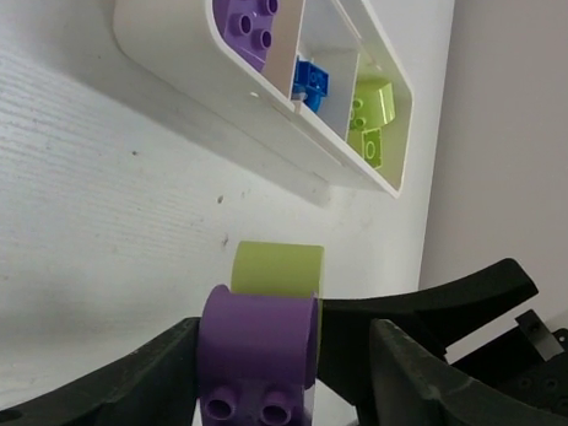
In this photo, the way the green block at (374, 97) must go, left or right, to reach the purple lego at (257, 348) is left.
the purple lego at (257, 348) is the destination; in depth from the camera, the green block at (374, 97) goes closer
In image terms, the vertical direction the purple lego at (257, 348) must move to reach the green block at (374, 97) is up.
